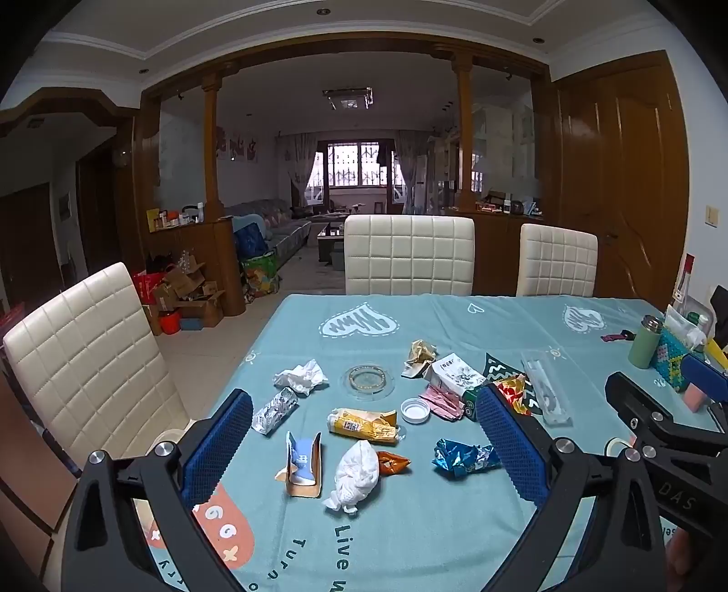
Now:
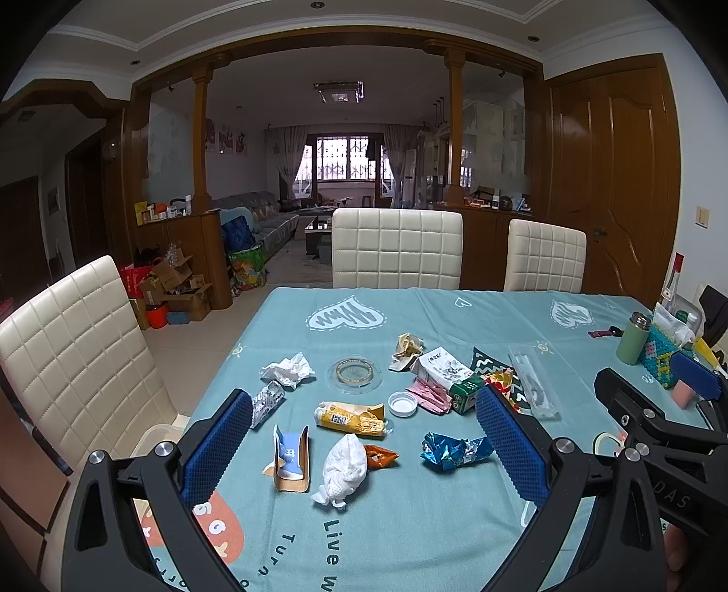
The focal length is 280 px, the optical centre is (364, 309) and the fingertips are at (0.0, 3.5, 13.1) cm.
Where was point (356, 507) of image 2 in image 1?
[368, 512]
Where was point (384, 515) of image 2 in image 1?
[394, 520]
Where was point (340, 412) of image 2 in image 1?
[353, 418]
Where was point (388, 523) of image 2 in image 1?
[398, 529]
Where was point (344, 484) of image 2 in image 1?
[356, 490]
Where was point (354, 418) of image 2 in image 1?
[366, 425]
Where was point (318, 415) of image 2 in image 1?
[330, 422]
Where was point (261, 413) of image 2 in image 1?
[274, 419]
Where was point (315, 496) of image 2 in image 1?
[327, 501]
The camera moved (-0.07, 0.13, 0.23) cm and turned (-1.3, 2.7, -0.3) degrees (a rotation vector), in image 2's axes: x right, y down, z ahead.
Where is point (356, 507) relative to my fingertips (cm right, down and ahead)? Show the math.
Match in image 1: (368, 512)
Lens distortion: too large to triangulate
Estimated depth ≈ 23.8 cm
Right of the camera ≈ -0.8 cm
Down from the camera ≈ 20.5 cm
Offset = (right, down, depth) − fingertips = (-0.8, 20.5, 23.8) − (0.0, 3.5, 13.1) = (-0.8, 17.0, 10.7) cm
Would the fingertips close on that exact spot? no
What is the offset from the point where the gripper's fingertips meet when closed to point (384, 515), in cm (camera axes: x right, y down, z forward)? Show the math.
Match in image 1: (394, 520)
Lens distortion: too large to triangulate
Estimated depth ≈ 22.9 cm
Right of the camera ≈ 2.0 cm
Down from the camera ≈ 21.0 cm
Offset = (right, down, depth) − fingertips = (2.0, 21.0, 22.9) − (0.0, 3.5, 13.1) = (2.0, 17.5, 9.8) cm
Would the fingertips close on that exact spot? no
